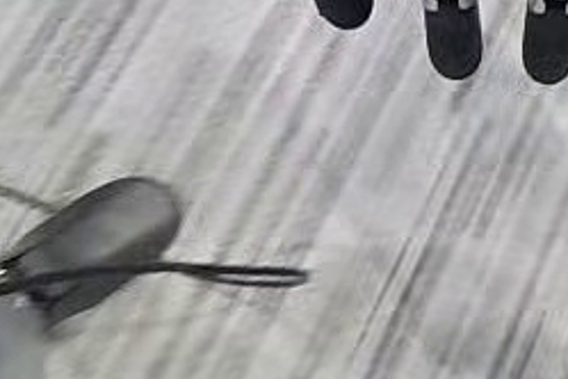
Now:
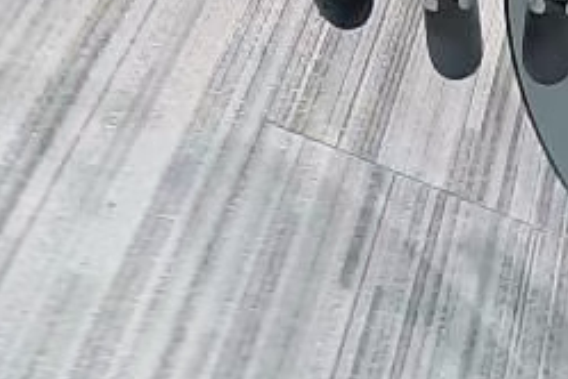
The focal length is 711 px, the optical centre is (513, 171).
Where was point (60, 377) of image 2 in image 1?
[184, 143]
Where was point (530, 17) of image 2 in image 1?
on the gripper
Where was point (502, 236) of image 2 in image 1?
out of view
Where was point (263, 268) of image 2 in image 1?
[379, 77]
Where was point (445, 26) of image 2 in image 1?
on the gripper
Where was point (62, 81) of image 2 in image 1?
out of view
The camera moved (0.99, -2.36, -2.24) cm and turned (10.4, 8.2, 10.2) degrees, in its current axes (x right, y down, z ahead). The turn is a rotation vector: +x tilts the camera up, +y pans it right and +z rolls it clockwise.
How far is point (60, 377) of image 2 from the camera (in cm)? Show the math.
Same point in image 1: (184, 143)
Lens distortion: small
Without the rotation = (184, 143) rotated by (-10.4, -8.2, -10.2) degrees = (56, 350)
Disparity in y = 350 − 377 = -27 px
Pixels from centre = 350 − 171 = 179 px
Depth = (focal length × move down − pixels from centre × move ahead) ÷ disparity = (711 × (-2.36) − 179 × (-2.24)) ÷ (-27) = (-1677.96 − (-400.96)) ÷ (-27) = -1277 ÷ (-27) = 47.3 cm
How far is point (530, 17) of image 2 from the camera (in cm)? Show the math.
Same point in image 1: it moves with the camera, so can't triangulate
Depth ≈ 15.1 cm
